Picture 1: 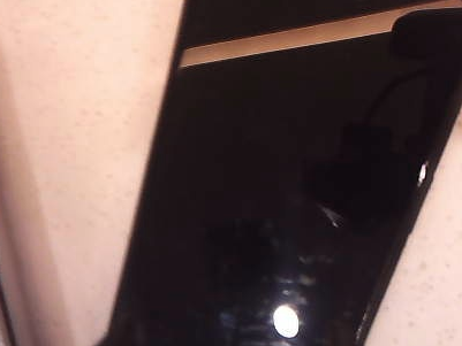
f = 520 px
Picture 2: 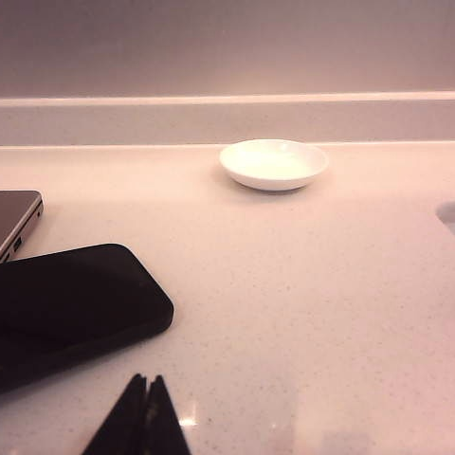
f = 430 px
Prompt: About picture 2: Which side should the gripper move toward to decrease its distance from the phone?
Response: Left

